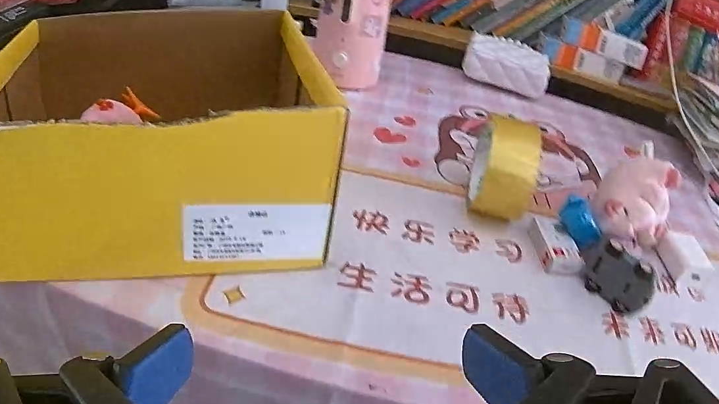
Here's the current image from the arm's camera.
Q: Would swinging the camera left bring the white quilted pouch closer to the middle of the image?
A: no
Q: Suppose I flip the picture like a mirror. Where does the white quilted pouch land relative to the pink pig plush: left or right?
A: right
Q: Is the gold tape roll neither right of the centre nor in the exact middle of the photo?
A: no
